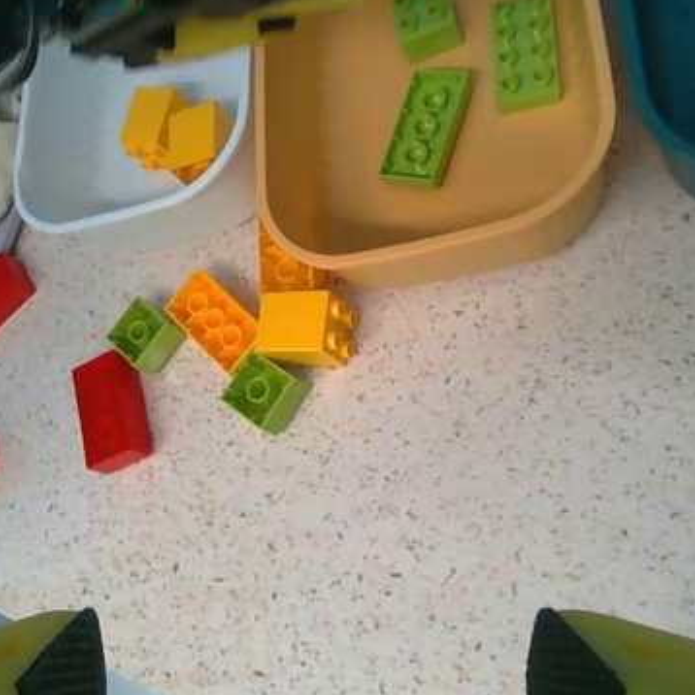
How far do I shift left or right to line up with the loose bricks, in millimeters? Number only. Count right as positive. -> -52
